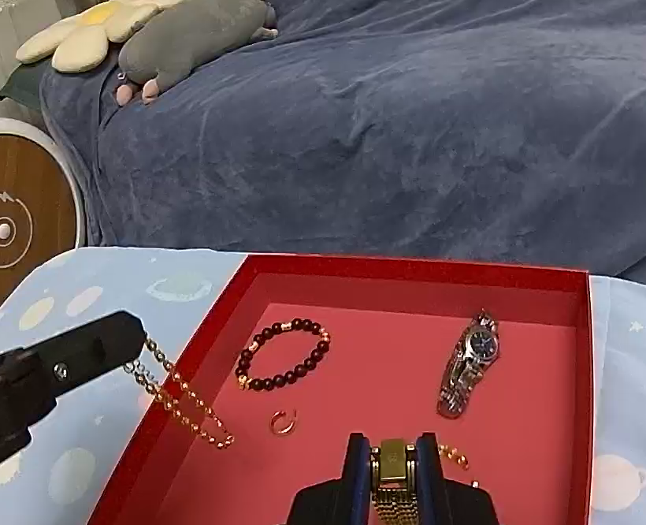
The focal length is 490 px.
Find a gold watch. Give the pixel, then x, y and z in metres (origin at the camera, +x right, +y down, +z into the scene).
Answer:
(395, 494), at (0.017, 0.057, 0.110)

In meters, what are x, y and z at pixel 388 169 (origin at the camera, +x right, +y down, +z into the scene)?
(0.107, -0.157, 0.799)

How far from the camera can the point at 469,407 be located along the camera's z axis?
0.268 m

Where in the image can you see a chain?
[186, 396]

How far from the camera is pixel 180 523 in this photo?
0.253m

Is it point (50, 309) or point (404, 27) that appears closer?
point (50, 309)

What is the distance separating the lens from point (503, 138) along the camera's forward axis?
687mm

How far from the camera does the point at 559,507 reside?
203mm

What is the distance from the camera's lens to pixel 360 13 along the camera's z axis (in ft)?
3.546

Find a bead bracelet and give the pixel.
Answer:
(284,353)

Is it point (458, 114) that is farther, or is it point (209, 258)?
point (458, 114)

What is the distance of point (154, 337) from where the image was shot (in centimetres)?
39.7

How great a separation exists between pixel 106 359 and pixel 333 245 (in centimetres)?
78.5

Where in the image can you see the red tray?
(581, 407)

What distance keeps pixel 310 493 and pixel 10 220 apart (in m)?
1.161

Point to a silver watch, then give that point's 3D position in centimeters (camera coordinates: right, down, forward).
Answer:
[469, 364], at (8.9, 6.2, 28.2)

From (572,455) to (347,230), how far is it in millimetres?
702

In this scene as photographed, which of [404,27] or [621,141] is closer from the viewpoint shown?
[621,141]

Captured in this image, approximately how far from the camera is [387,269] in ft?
1.061

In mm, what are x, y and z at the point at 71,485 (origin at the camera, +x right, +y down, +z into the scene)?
(-192, 154, 295)

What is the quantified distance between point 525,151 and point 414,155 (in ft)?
0.585

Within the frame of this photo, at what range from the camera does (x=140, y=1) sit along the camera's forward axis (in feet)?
3.696
